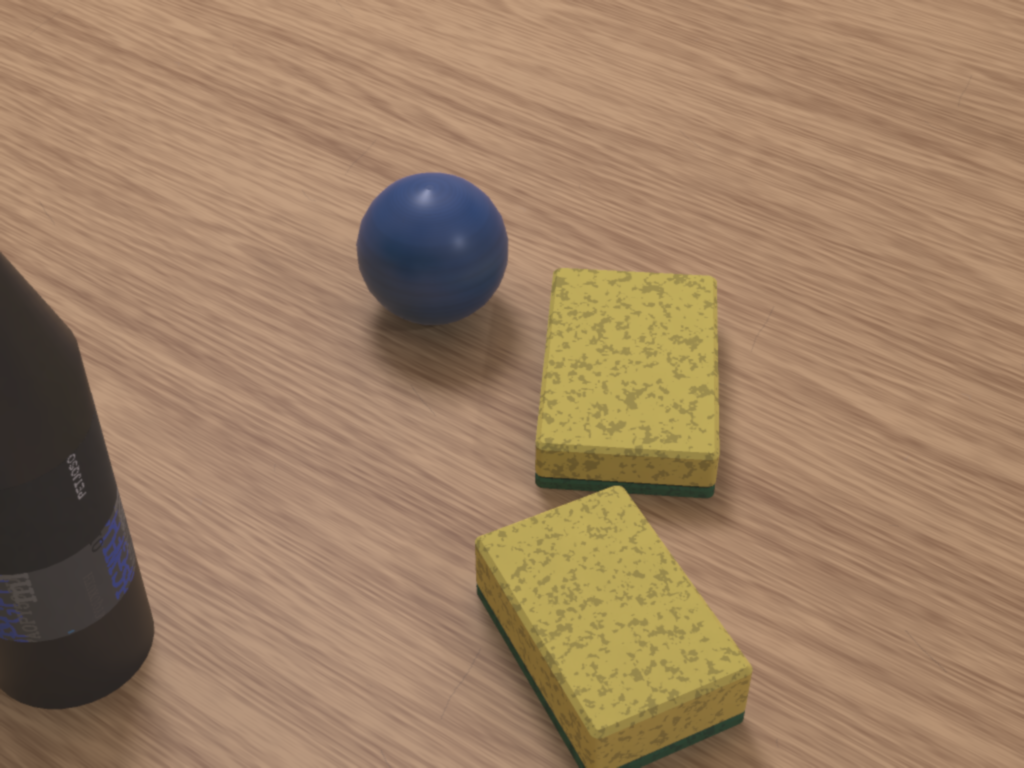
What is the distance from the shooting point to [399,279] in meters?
0.644

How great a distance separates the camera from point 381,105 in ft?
2.655

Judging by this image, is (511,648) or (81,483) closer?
(81,483)

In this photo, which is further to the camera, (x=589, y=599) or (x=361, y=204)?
(x=361, y=204)

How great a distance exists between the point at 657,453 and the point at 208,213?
27.5 cm

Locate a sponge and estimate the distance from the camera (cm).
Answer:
(630, 384), 62.1 cm

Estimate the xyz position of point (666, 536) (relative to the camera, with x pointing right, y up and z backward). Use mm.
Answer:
(60, -59, -597)

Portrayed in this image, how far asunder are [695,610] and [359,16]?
0.473 meters

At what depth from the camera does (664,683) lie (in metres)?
0.509

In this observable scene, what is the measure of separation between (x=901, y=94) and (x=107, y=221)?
41.7 cm

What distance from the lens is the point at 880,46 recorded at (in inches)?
33.43

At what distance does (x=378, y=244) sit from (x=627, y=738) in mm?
244

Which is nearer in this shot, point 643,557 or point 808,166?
point 643,557

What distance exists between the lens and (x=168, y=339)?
26.73 inches

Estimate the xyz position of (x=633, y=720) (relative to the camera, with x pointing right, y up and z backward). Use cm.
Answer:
(4.0, -11.0, -50.0)

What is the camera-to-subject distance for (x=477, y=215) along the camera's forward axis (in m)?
0.647

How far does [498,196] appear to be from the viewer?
29.63 inches

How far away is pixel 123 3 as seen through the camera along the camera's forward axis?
88.5 cm
